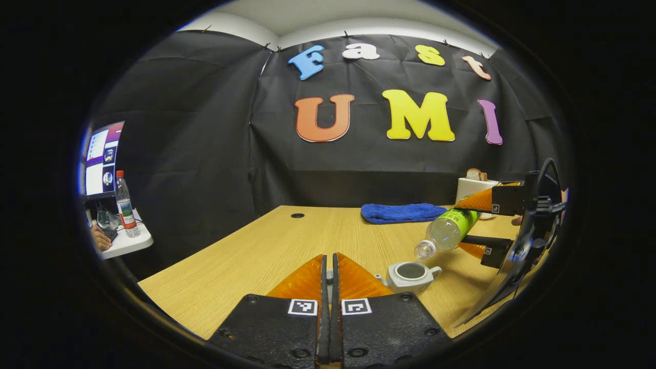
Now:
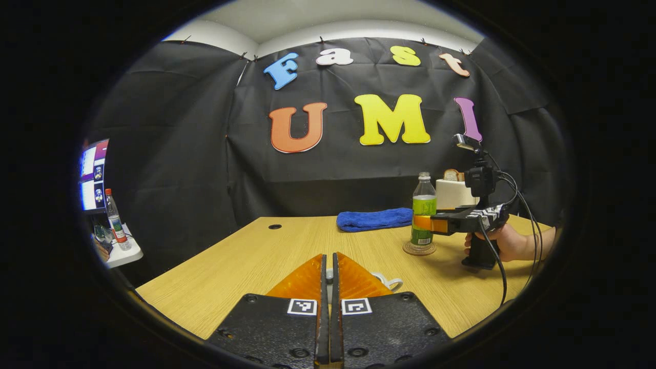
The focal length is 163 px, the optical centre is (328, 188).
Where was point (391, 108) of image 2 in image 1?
[418, 105]
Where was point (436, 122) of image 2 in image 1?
[461, 121]
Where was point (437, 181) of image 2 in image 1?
[460, 179]
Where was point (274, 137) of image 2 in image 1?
[300, 126]
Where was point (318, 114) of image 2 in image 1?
[345, 106]
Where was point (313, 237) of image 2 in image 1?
[339, 227]
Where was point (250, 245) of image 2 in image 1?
[273, 233]
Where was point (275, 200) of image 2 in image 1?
[299, 188]
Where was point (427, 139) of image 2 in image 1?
[452, 137]
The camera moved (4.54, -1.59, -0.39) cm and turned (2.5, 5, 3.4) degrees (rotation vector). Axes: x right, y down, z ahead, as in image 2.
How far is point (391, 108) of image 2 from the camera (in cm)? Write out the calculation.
In image 1: (418, 105)
Lens distortion: too large to triangulate
Depth by eye ≈ 63.0 cm
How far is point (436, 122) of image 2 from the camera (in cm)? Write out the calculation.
In image 1: (461, 121)
Lens distortion: too large to triangulate
Depth by eye ≈ 59.8 cm
